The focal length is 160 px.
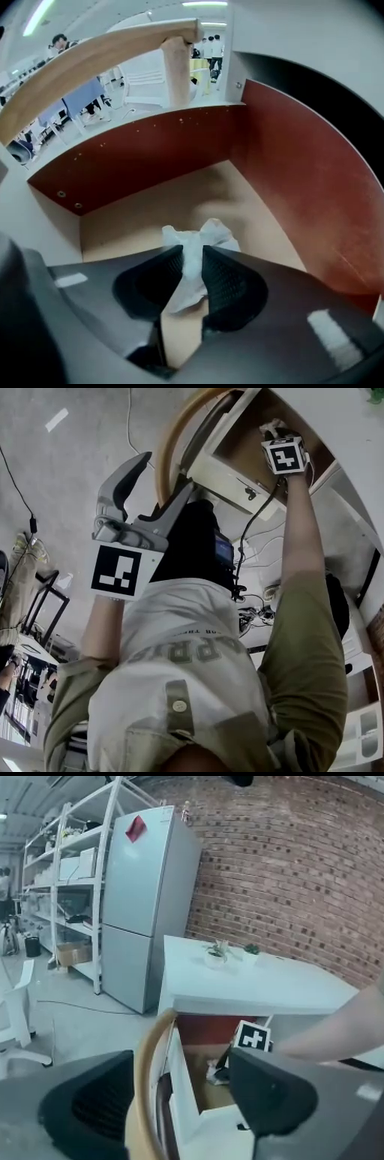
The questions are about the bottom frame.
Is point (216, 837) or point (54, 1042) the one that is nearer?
point (54, 1042)

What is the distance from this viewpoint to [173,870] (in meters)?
0.928

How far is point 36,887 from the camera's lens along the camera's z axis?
4.897 ft

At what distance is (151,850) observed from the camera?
799mm

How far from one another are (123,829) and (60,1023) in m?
1.436

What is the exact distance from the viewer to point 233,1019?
1.537 ft

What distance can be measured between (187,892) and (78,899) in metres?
1.545

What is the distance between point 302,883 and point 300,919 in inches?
10.91

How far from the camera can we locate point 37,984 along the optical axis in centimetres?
111.9

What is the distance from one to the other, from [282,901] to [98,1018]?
5.412 feet

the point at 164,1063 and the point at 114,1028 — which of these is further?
the point at 114,1028

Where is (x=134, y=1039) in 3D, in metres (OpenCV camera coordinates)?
(-0.381, 0.484, 0.965)

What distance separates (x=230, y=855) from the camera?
1.135m

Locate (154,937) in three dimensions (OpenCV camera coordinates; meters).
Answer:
(-0.244, -0.200, 0.997)

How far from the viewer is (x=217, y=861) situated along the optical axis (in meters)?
1.194

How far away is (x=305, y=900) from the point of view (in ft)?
3.341

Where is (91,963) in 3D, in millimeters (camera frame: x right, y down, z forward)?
(-1005, -43, 1396)

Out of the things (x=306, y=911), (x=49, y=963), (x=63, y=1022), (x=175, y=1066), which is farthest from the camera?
(x=49, y=963)

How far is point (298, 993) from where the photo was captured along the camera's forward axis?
0.475 metres

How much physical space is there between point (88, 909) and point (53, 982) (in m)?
1.043

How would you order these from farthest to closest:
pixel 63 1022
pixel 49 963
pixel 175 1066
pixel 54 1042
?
1. pixel 49 963
2. pixel 63 1022
3. pixel 54 1042
4. pixel 175 1066

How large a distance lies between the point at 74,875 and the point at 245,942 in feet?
5.516
